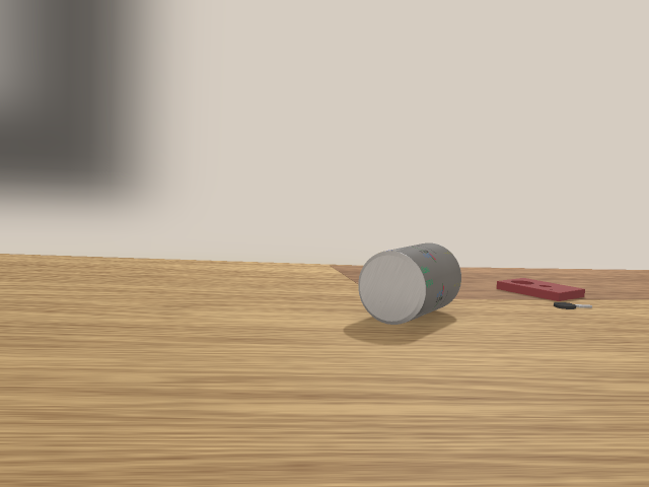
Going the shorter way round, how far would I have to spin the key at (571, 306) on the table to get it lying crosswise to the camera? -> 6°.
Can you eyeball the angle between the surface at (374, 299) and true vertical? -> 0°.
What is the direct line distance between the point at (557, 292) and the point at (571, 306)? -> 4.8 cm.
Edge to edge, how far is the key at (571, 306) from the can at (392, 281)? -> 14.3 cm.
